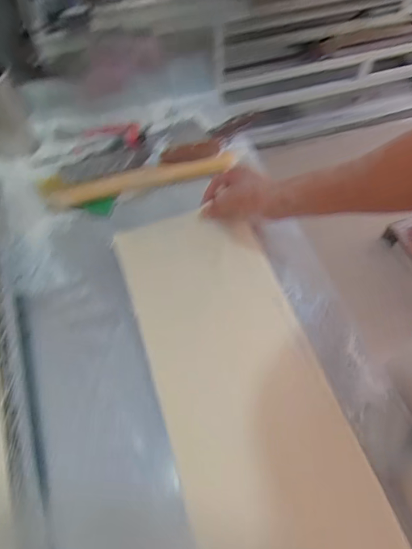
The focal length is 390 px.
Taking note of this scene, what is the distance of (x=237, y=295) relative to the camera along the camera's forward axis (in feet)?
1.936

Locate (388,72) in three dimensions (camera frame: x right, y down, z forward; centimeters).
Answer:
(106.9, -118.2, 228.6)

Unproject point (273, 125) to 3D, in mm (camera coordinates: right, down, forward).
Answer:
(391, -865, 2266)

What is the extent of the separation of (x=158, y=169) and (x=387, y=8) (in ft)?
6.154

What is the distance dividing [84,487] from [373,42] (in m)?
2.704

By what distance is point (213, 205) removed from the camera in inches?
25.15

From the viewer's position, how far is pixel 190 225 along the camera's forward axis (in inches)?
25.41

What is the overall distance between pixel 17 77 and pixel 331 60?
1.562m

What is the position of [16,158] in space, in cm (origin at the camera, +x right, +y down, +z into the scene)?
(-36.7, -22.4, 75.4)

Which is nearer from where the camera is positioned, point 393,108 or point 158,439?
point 158,439

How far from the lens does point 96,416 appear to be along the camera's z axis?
48.9 centimetres

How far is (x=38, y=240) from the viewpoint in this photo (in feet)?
2.119

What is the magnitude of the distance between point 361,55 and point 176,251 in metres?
2.171

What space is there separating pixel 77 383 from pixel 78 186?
340mm

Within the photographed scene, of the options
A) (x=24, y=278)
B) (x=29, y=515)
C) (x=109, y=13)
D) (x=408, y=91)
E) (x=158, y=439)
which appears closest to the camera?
(x=29, y=515)

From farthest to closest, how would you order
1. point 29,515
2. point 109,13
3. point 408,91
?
point 408,91 → point 109,13 → point 29,515

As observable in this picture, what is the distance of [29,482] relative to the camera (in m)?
0.436

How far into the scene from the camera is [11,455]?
44.5 cm

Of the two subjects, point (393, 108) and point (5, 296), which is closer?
point (5, 296)

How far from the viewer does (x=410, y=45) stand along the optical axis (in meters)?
2.274

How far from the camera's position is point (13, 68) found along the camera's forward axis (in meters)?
1.527

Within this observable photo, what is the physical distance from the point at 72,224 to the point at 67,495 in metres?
0.409

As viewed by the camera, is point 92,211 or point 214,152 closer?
point 92,211
